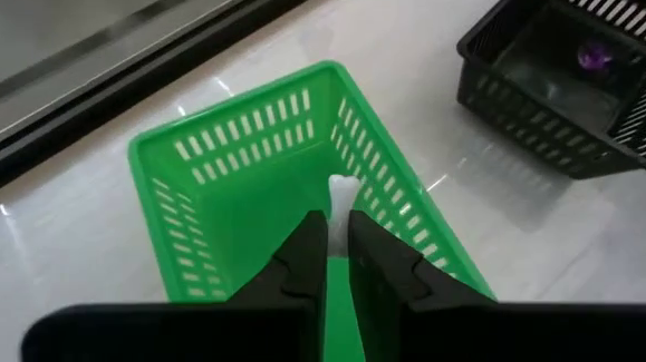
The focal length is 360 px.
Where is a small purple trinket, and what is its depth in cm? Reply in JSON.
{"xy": [595, 57], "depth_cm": 24.6}
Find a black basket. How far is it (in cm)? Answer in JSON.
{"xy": [558, 50], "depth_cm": 25.1}
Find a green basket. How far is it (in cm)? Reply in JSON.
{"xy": [235, 165], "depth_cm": 21.0}
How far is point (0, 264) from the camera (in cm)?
20.4
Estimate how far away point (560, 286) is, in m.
0.190
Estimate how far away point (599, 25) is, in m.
0.255
